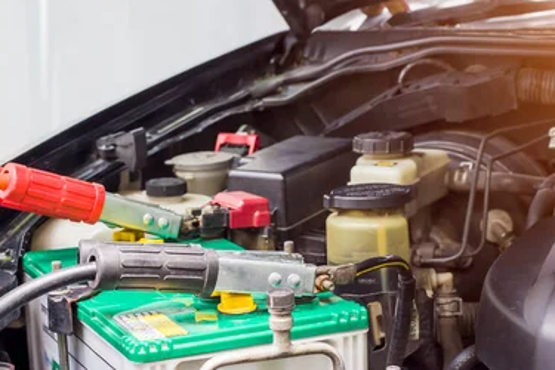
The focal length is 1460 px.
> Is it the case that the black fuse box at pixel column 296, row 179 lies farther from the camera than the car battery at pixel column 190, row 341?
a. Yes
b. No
a.
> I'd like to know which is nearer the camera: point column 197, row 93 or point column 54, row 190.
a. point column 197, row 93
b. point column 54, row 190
b.
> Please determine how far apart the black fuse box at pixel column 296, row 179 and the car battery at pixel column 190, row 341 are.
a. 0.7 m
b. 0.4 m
b.
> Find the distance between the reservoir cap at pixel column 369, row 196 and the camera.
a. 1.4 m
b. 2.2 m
a.
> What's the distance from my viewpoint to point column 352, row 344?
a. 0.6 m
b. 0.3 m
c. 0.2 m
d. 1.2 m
d.
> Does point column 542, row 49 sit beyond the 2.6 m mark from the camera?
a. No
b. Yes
a.
